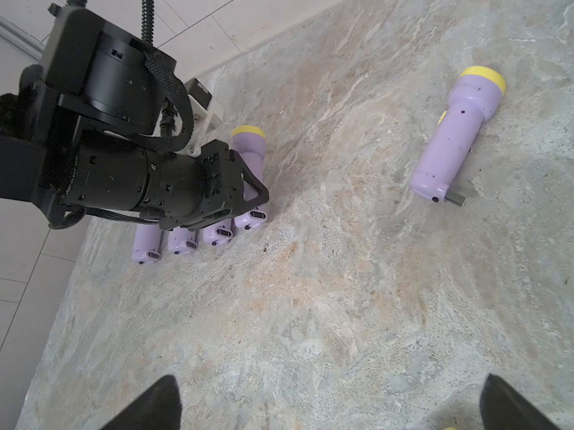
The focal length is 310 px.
Operator: You're trying to reach the purple flashlight at column 480, row 87. Move left or right?
Robot: right
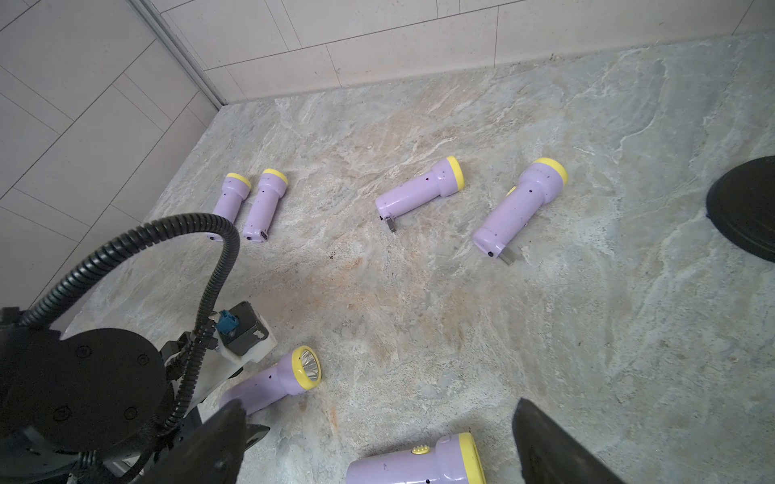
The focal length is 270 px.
Operator: You're trying to reach the flashlight at column 542, row 182. Move left or right?
Robot: right
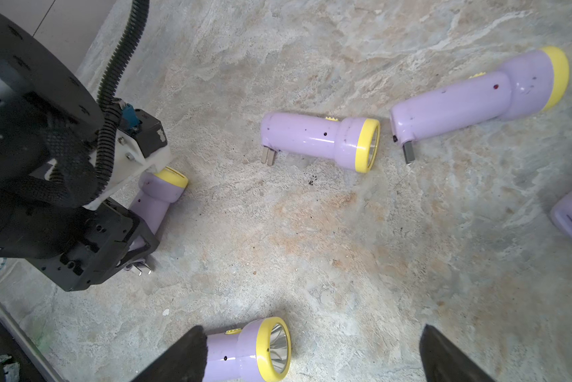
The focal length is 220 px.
Operator: You're trying to reach the purple flashlight at column 249, row 353. Move left or right?
Robot: left
